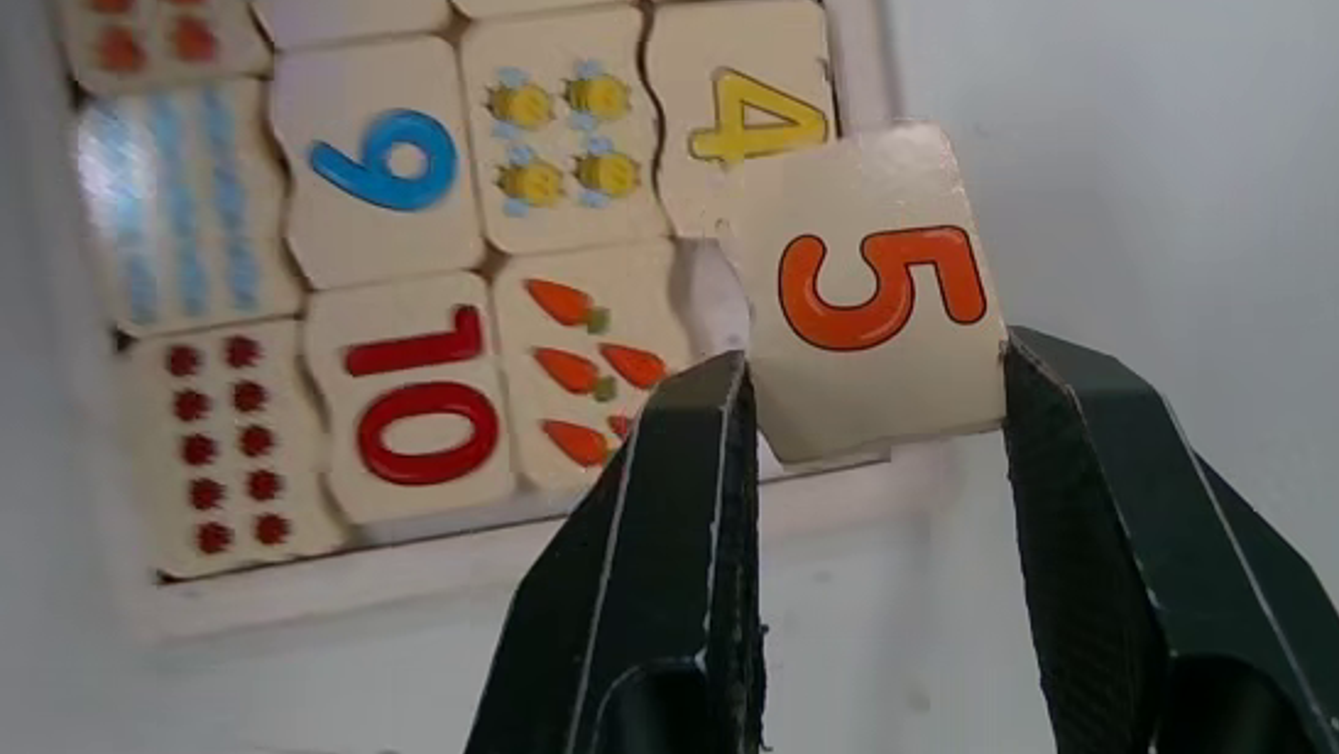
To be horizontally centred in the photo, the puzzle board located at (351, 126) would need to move right.
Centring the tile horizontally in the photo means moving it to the right.
